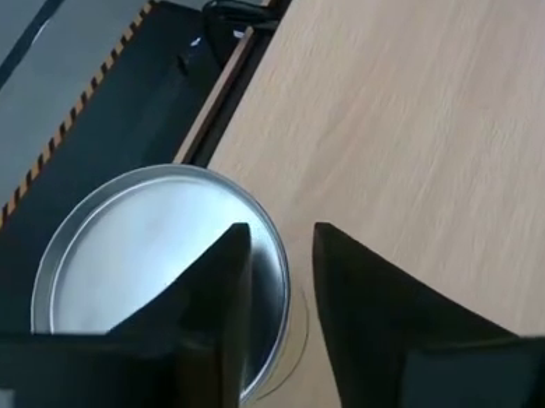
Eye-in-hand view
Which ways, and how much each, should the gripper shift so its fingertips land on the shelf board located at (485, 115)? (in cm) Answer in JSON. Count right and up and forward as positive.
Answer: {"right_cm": 10.4, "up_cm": 0.5, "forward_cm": 10.6}
